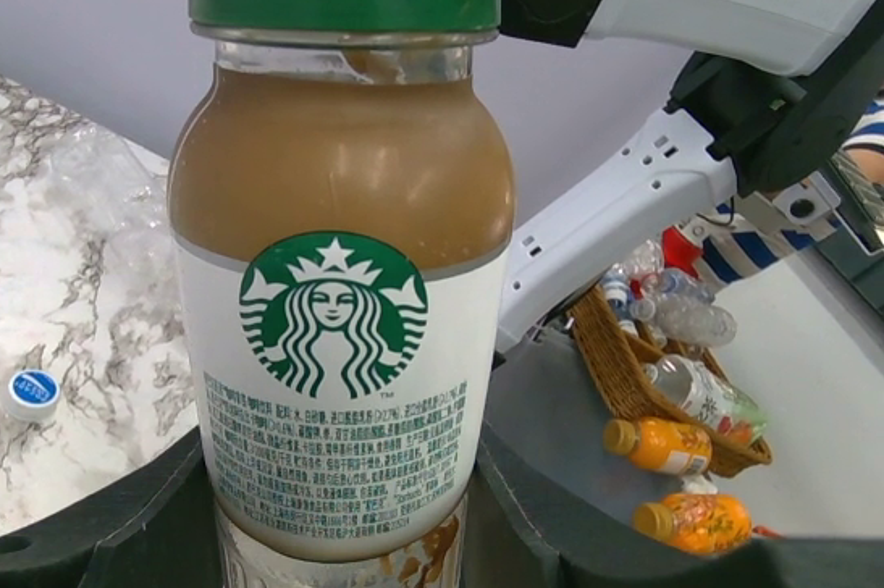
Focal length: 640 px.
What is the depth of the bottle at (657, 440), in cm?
75.3
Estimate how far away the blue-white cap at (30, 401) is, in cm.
39.7
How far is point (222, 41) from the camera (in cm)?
7.7
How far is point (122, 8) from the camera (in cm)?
60.1
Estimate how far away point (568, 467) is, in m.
0.691
